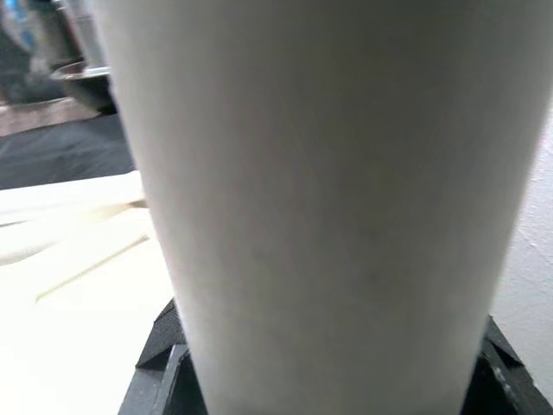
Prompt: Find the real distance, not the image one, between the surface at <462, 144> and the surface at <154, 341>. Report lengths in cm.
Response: 6.3 centimetres.

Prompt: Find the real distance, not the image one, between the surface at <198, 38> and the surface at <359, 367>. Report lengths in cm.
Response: 5.2 centimetres.

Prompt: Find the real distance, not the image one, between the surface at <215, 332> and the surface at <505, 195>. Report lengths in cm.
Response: 4.8 centimetres.

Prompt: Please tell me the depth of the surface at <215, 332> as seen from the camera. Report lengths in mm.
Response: 58 millimetres.

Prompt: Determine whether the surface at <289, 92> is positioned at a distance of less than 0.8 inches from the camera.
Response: Nope.

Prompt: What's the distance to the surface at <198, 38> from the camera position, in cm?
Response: 3.9 centimetres.

